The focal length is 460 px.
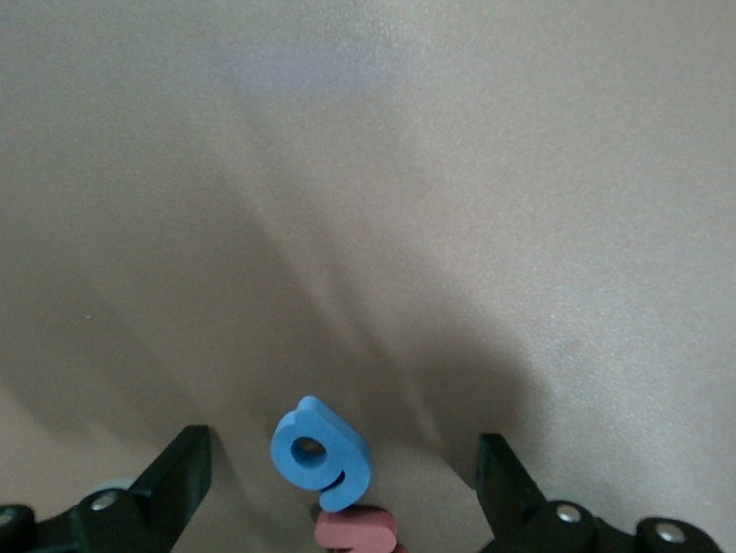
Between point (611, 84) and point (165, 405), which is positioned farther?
point (165, 405)

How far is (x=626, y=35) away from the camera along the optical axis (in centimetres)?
11.6

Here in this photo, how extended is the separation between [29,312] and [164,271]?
4.7cm

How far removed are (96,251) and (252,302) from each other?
50mm

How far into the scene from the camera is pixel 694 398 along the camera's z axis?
0.132 m

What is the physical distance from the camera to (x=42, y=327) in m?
0.142

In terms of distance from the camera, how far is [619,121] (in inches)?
4.73

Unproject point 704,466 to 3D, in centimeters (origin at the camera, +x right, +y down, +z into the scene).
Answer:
(10.3, 5.8, 13.6)

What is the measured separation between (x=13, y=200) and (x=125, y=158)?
3.8 centimetres

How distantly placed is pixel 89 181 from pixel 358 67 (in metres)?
0.085

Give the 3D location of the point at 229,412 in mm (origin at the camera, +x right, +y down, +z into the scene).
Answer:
(-44, 43, 143)

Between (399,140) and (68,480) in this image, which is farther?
(68,480)

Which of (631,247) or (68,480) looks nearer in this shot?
(631,247)

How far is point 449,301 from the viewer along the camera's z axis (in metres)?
0.132

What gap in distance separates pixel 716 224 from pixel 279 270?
0.124 metres

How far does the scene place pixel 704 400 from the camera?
13.2 centimetres

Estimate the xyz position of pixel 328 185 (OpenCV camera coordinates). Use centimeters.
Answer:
(-1.1, -2.6, 12.9)

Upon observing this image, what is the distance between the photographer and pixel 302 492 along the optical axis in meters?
0.147

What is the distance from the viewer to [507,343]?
133 millimetres

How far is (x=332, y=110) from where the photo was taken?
12.5 centimetres

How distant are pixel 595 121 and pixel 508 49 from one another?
1.18 inches
